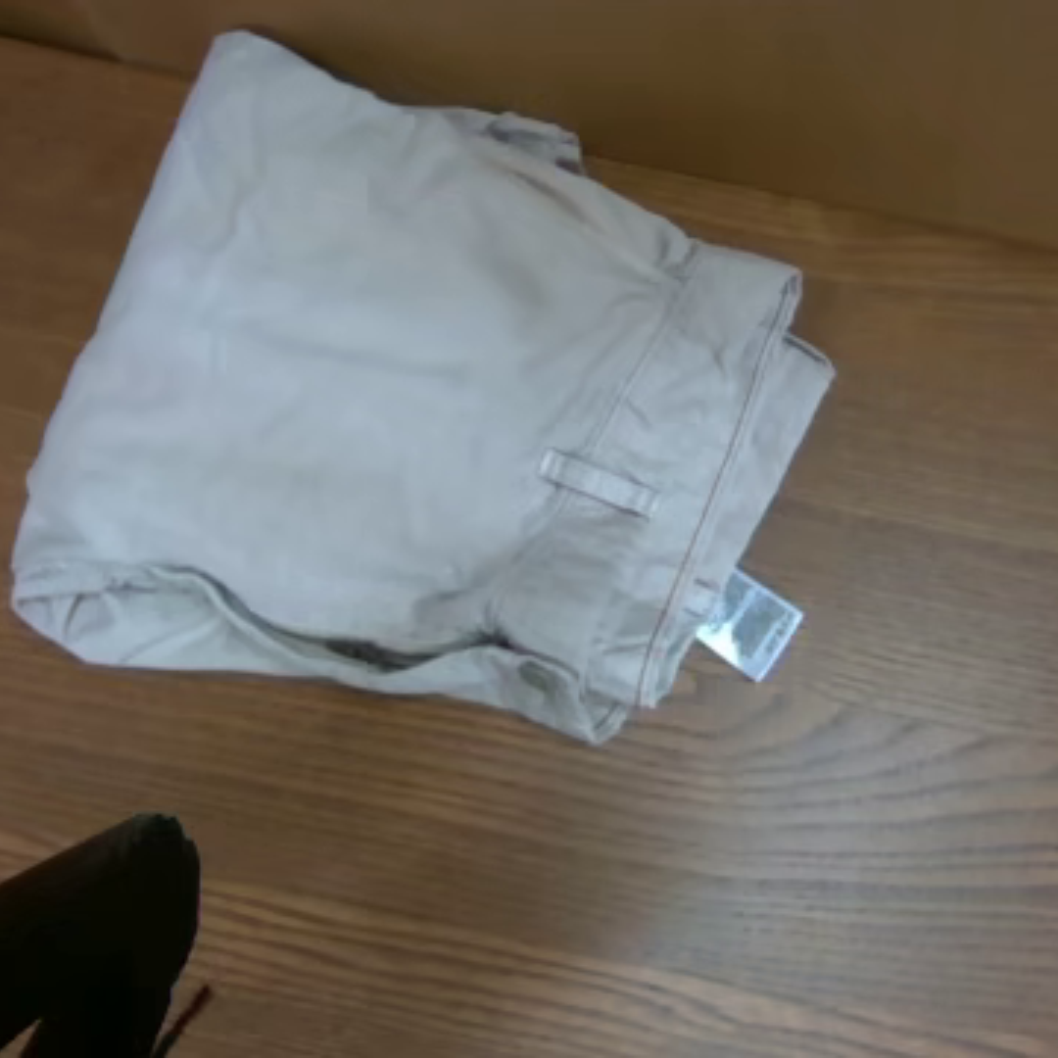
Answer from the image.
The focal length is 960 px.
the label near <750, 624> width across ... 3.5cm.
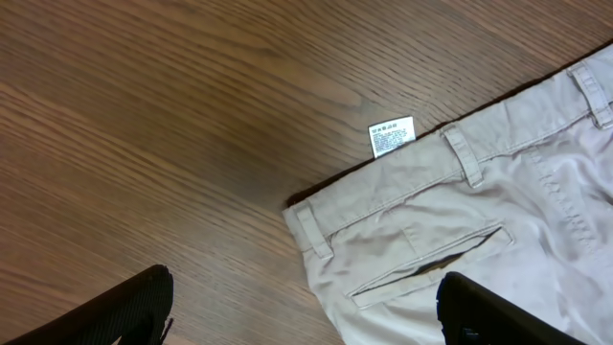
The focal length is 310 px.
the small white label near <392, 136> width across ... 2.3cm.
